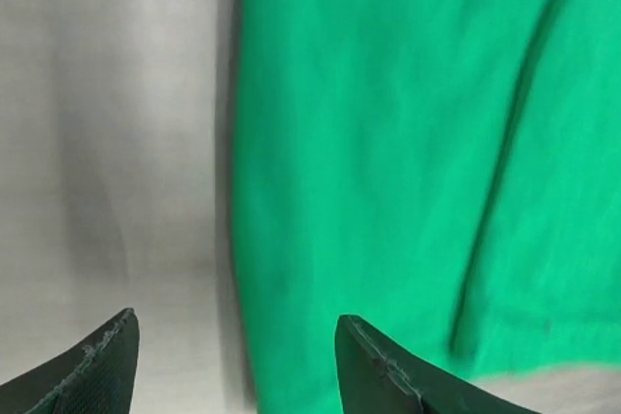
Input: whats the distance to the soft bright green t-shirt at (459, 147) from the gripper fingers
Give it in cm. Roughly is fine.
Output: Distance is 10 cm.
